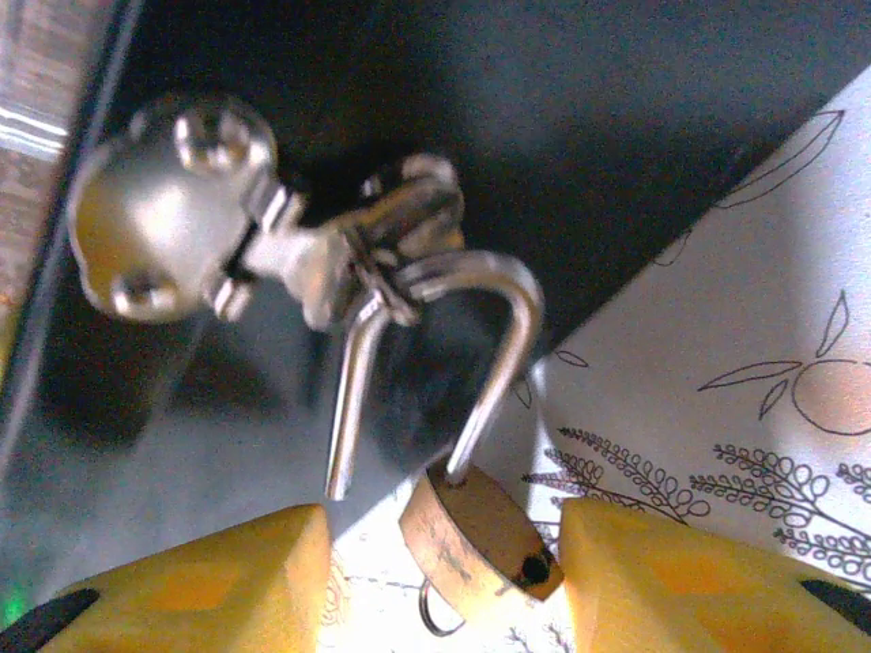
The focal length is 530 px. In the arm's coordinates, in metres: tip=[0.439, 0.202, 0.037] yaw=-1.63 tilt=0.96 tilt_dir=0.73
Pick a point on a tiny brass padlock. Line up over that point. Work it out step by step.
Tiny brass padlock: at (477, 547)
Going straight down, the gripper lands at: (479, 521)
Error right in the image ≈ 0.002 m
Error up in the image ≈ -0.004 m
Image right, in the arm's axes = (cos(yaw), sin(yaw)) = (cos(-1.63), sin(-1.63)) = (-0.059, -0.998)
Image up, in the arm's axes = (-sin(yaw), cos(yaw)) = (0.998, -0.059)
Move = error right · image right + error up · image up = 0.002 · (-0.059, -0.998) + (-0.004) · (0.998, -0.059) = (-0.004, -0.002) m
Target = tip + move = (0.439, 0.202) + (-0.004, -0.002) = (0.435, 0.200) m
Length of the move = √((-0.004)² + (-0.002)²) = 0.004 m
Already lined up (within 0.02 m)? 0.004 < 0.02, so yes
